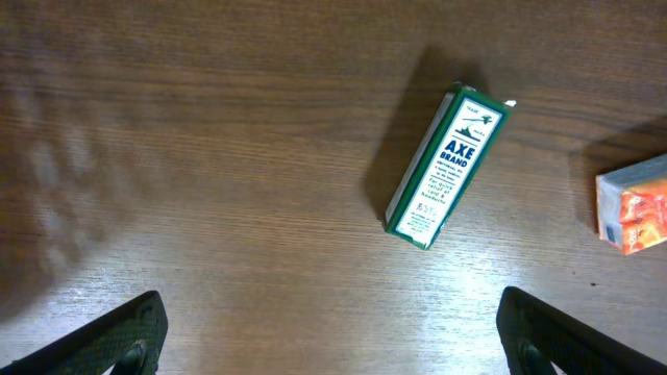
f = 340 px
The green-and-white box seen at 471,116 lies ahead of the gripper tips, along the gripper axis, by 10.7 cm.
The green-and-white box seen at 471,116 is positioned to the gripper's right.
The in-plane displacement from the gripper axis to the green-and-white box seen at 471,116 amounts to 7.4 cm to the right and 2.8 cm up.
